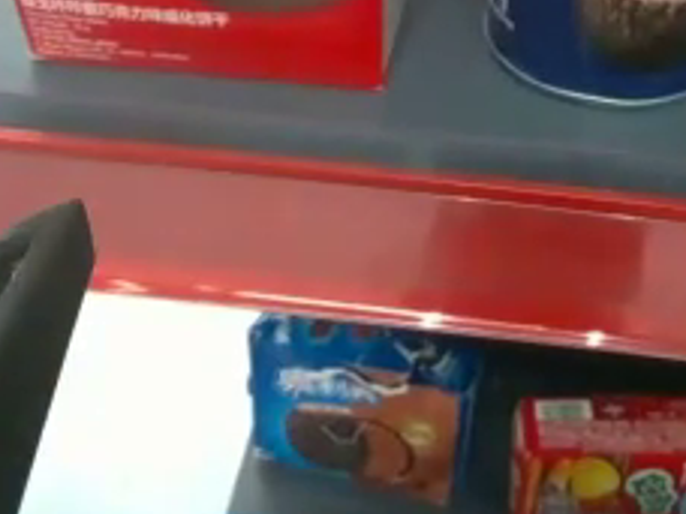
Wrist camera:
Weighing the point at (540, 425) against the point at (419, 55) for camera distance, the nearer is the point at (419, 55).
In this image, the depth of the point at (248, 55) is roughly 248 mm.
The point at (287, 401) appears at a camera distance of 578 mm.
